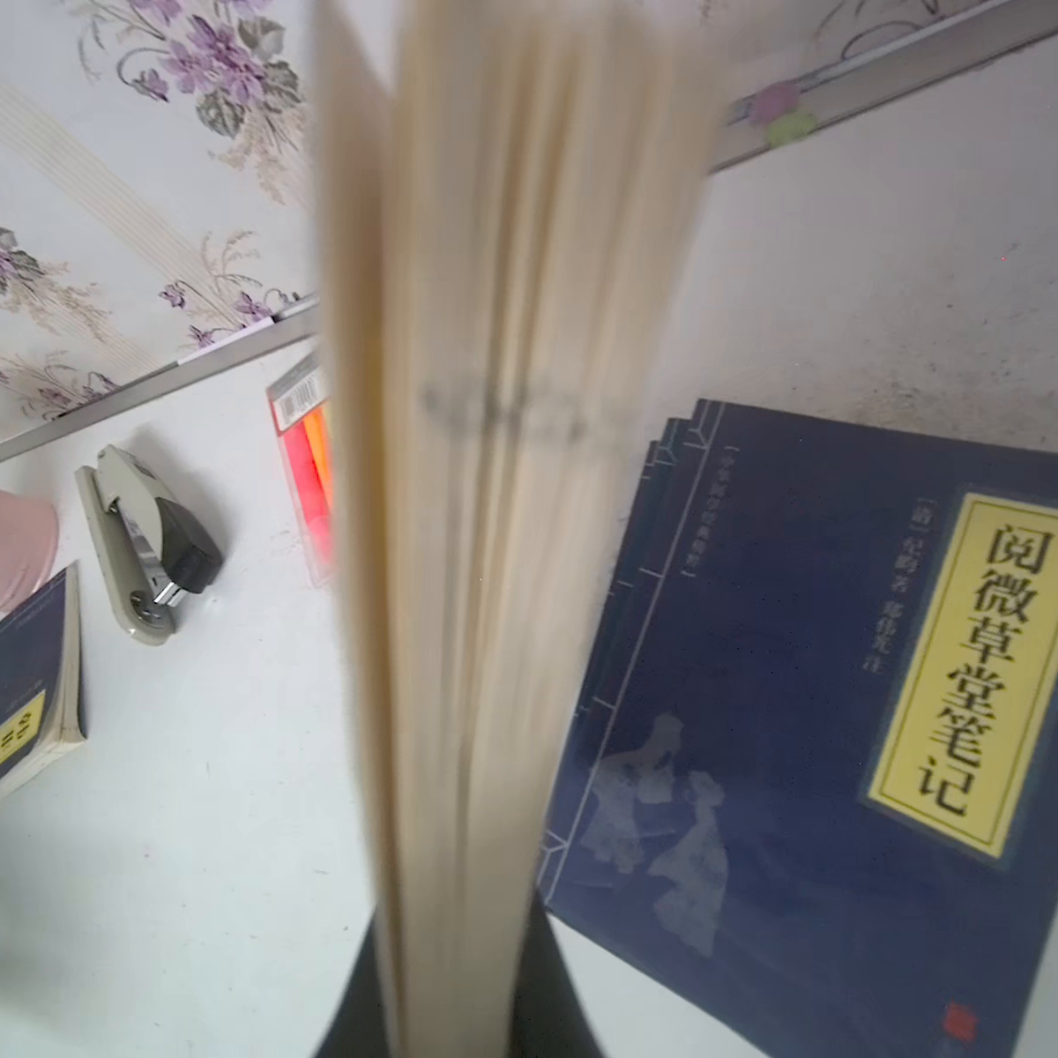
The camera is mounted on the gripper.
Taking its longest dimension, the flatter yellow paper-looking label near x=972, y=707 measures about 8.6 cm.
